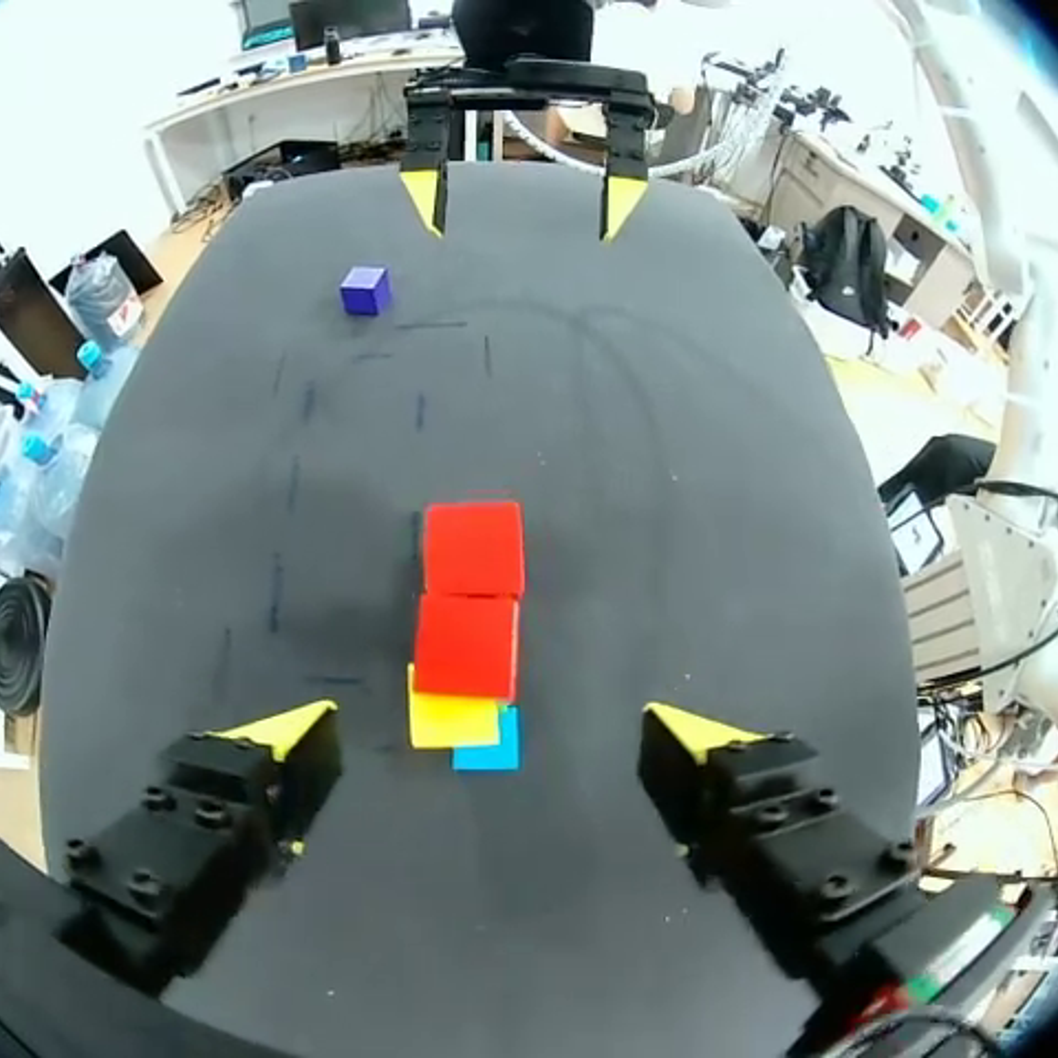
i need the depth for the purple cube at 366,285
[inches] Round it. 13 in.
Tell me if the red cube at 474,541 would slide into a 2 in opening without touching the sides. yes
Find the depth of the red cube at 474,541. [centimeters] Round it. The camera is 14 cm from the red cube at 474,541.
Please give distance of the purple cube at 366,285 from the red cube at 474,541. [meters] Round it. I get 0.28 m.
